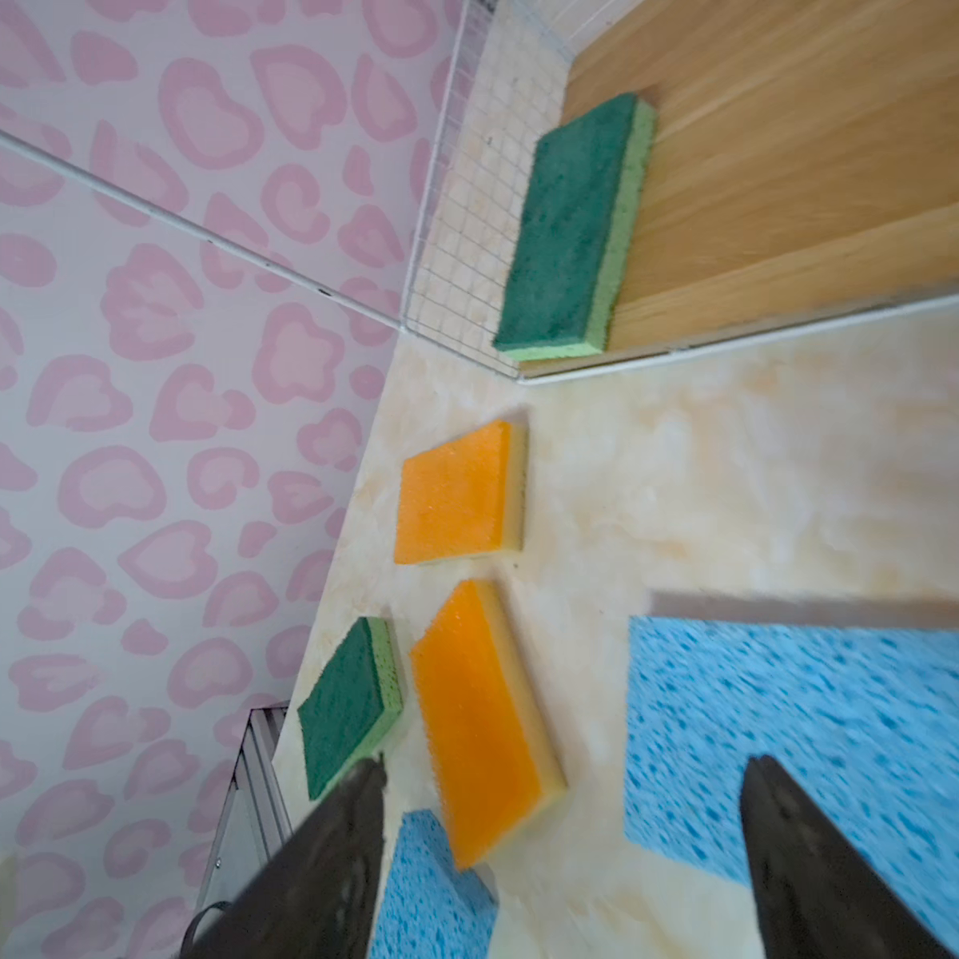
Question: Suppose the blue sponge at x=881, y=710 is dragged straight away from the green sponge at x=593, y=154. Which way does it move in the camera's view, right or left?
Answer: Right

Question: If a hook dragged the blue sponge at x=881, y=710 horizontally until it reached the nearer side edge of the picture, would it move left or right?
Answer: Right

Question: With y measured upward from the image's bottom edge, which of the green sponge at x=593, y=154 or the blue sponge at x=881, y=710 comes first when sorting by y descending?
Answer: The green sponge

Question: If the photo were flipped upside down, which of the blue sponge at x=881, y=710 or the green sponge at x=593, y=154 would end up nearer the top edge?
Answer: The blue sponge

Question: Judging sizes from this photo as if everything were the same distance away, would you overestimate or underestimate the size of the blue sponge at x=881, y=710 relative to the green sponge at x=593, y=154?
Answer: Overestimate

